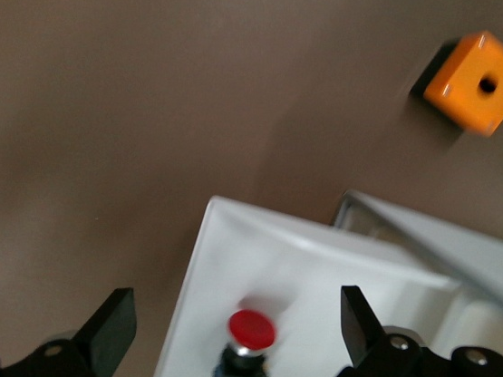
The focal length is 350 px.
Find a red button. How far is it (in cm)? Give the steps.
Location: (252, 329)
Edge pixels: (229, 330), (275, 330)
Apparent size = 275 - 229 = 46 px
True size ~ 3.7 cm
Depth = focal length * true size / apparent size = 350 * 3.7 / 46 = 28.2 cm
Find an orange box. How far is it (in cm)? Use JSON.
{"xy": [481, 80], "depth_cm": 36.9}
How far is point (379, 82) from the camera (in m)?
0.415
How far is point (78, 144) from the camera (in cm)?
40.0
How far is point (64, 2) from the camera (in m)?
0.367
